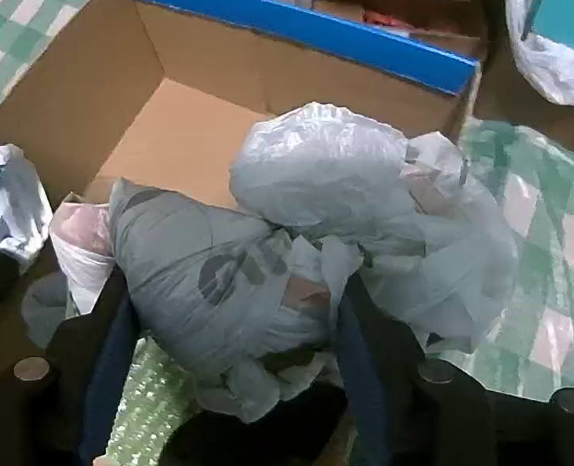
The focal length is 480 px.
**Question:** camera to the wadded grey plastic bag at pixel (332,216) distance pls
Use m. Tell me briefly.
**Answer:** The wadded grey plastic bag at pixel (332,216) lies at roughly 0.112 m from the camera.

